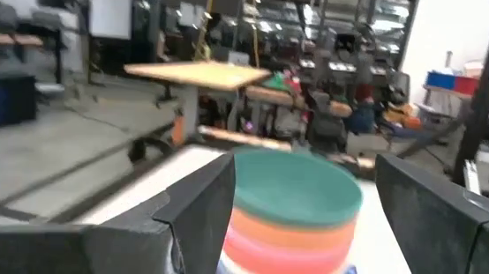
Should the arm shift up or down, in the image from its camera, to be aimed at the dark green bowl near (297, 188)?

Down

After going 3 in forward, am I still short of the dark green bowl near (297, 188)?

Yes

